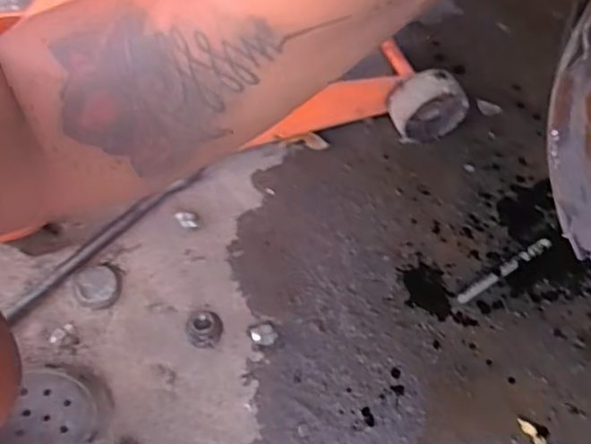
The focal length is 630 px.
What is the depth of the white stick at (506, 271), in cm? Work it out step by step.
Endpoints: (457, 301), (549, 240)
Real size ≈ 13.1 cm
Apparent size = √((549 − 457)² + (301 − 240)²) = 110 px
Distance = focal length × real size ÷ apparent size = 630 × 13.1 ÷ 110 = 75.0 cm
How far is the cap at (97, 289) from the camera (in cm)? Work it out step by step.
Endpoints: (73, 285), (122, 285)
Real size ≈ 5.5 cm
Apparent size = 122 − 73 = 49 px
Distance = focal length × real size ÷ apparent size = 630 × 5.5 ÷ 49 = 70.7 cm
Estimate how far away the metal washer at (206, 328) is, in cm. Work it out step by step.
Endpoints: (184, 328), (223, 328)
Real size ≈ 4.2 cm
Apparent size = 223 − 184 = 39 px
Distance = focal length × real size ÷ apparent size = 630 × 4.2 ÷ 39 = 67.8 cm
